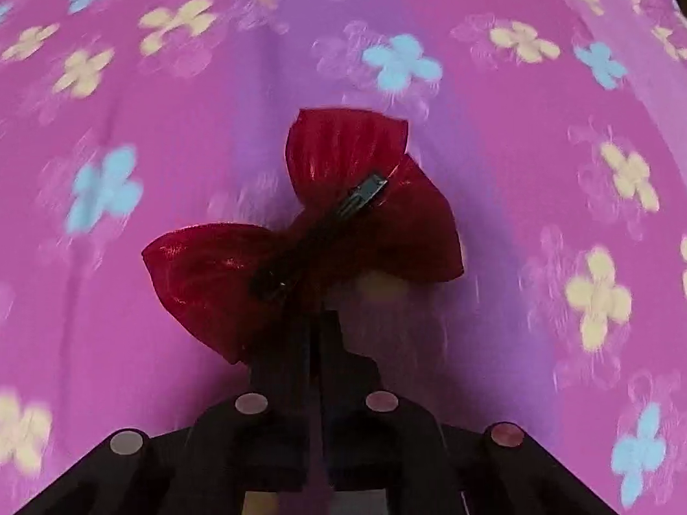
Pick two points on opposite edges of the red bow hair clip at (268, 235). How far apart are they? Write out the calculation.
Actual size ≈ 10.3 cm
Opposite edges: (152, 280), (425, 176)
Apparent size = √((425 − 152)² + (280 − 176)²) = 292 px
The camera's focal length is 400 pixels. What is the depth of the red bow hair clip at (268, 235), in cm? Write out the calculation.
Depth = focal length × actual size ÷ apparent size = 400 × 10.3 ÷ 292 = 14.1 cm
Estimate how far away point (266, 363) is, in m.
0.092
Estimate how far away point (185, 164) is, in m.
0.159
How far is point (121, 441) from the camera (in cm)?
6.4
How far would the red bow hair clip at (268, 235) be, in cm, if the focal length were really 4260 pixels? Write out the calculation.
Depth = focal length × actual size ÷ apparent size = 4260 × 10.3 ÷ 292 = 150.3 cm
